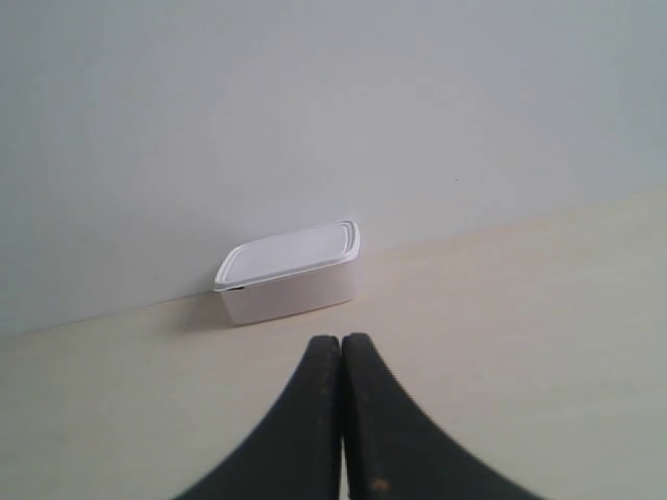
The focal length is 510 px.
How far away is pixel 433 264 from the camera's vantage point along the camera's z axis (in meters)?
0.68

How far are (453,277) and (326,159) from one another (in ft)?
0.76

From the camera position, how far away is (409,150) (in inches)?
27.21

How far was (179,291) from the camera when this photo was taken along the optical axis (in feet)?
2.60

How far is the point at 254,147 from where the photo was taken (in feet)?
2.29

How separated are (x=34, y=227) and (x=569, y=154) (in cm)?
75.9

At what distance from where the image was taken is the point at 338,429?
98 millimetres

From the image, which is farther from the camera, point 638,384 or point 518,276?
point 518,276

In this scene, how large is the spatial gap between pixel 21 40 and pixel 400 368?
2.009 ft

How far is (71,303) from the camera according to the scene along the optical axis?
31.79 inches

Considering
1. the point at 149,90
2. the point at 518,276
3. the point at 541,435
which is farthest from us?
the point at 149,90

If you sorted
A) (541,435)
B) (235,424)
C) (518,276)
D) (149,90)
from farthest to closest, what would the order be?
(149,90), (518,276), (235,424), (541,435)

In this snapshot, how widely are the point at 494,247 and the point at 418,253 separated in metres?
0.10

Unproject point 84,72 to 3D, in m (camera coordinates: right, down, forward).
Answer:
(-0.318, -0.203, 0.667)

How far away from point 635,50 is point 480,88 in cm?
18.6

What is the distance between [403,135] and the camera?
68.4 centimetres

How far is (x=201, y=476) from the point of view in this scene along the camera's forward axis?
0.43 m

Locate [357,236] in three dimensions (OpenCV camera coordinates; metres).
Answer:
(0.033, 0.009, 0.655)

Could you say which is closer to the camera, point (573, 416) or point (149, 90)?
point (573, 416)

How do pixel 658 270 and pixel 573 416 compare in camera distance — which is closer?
pixel 573 416

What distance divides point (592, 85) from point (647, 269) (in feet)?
0.81

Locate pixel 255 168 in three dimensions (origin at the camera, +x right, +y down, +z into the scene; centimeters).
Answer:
(-10.5, -8.5, 70.9)

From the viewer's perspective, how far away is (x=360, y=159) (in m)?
0.70
